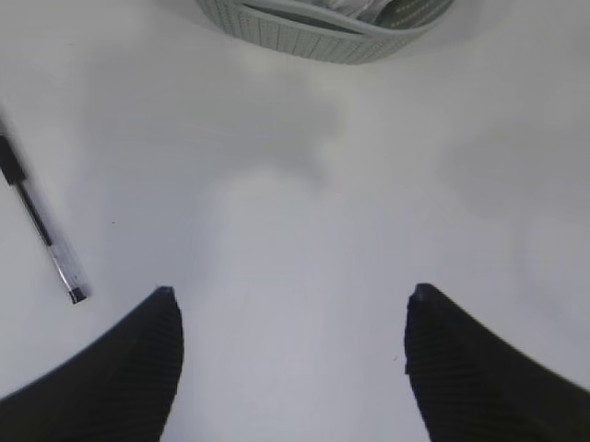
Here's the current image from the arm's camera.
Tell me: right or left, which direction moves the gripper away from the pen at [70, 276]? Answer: right
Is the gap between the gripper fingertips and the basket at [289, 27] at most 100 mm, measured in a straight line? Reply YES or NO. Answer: NO
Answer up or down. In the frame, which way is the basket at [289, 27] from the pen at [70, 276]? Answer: up
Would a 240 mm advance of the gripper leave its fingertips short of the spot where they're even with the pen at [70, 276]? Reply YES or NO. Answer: NO
